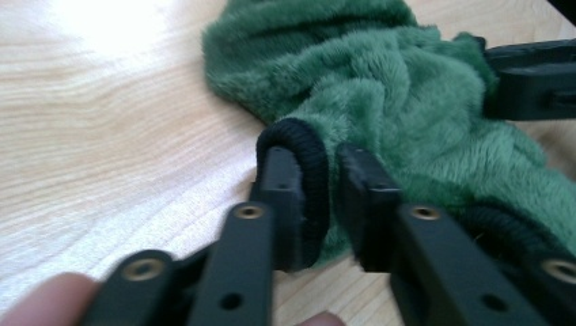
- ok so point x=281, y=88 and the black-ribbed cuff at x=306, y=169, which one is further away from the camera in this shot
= point x=281, y=88
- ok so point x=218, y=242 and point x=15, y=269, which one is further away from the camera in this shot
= point x=15, y=269
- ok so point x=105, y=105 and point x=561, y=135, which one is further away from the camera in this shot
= point x=561, y=135
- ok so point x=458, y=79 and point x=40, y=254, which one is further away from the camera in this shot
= point x=458, y=79
